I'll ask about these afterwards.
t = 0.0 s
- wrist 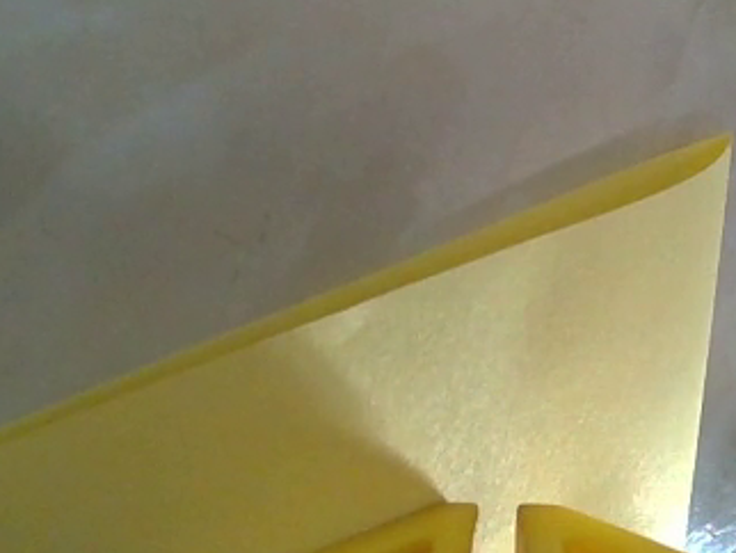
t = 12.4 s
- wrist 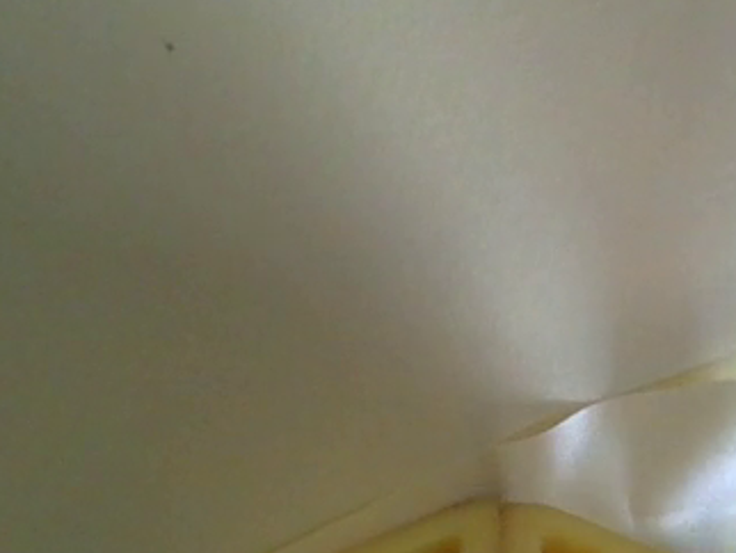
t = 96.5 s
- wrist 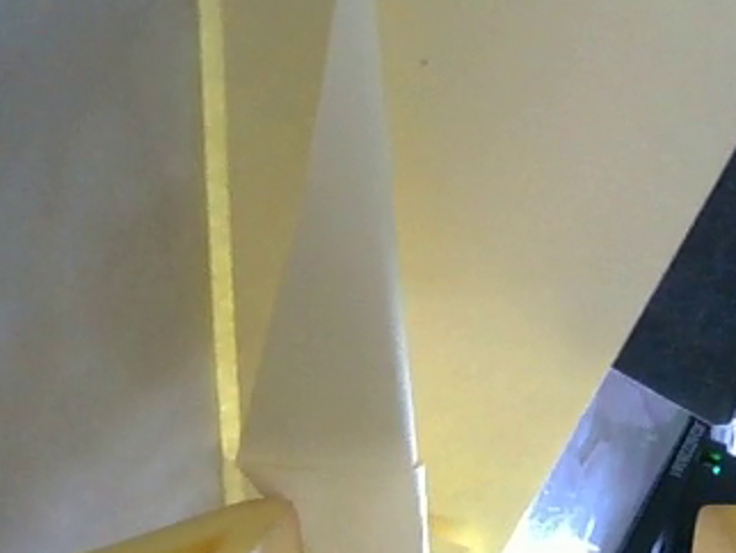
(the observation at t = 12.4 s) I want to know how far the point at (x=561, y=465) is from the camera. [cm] The estimated depth of the point at (x=561, y=465) from the camera is 9.8cm.
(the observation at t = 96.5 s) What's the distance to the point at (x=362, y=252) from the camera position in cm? In camera coordinates, the point at (x=362, y=252) has a depth of 10.2cm.
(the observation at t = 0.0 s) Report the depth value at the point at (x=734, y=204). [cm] The distance between the lens and the point at (x=734, y=204) is 11.8cm.
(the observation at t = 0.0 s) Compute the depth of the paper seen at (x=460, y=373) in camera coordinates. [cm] Relative to the camera, the paper seen at (x=460, y=373) sits at a depth of 8.8cm.
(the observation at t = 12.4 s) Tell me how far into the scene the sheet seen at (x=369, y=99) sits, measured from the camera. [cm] The z-distance from the camera to the sheet seen at (x=369, y=99) is 6.8cm.
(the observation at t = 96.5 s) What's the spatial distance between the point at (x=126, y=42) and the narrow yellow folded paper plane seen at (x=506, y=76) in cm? Between the point at (x=126, y=42) and the narrow yellow folded paper plane seen at (x=506, y=76), the distance is 4.0cm.
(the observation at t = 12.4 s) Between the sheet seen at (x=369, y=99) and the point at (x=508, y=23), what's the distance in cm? As the crow flies, the sheet seen at (x=369, y=99) to the point at (x=508, y=23) is 1.5cm.
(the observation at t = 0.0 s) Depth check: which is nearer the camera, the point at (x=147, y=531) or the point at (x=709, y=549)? In the comparison between the point at (x=147, y=531) and the point at (x=709, y=549), the closer to the camera is the point at (x=147, y=531).
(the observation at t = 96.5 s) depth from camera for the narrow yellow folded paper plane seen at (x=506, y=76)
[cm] Seen from the camera, the narrow yellow folded paper plane seen at (x=506, y=76) lies at a depth of 9.4cm.
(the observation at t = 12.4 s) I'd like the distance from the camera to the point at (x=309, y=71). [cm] Along the camera's viewing axis, the point at (x=309, y=71) is 6.4cm out.
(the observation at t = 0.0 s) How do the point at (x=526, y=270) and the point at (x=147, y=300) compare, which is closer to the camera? In the comparison between the point at (x=526, y=270) and the point at (x=147, y=300), the closer to the camera is the point at (x=147, y=300).
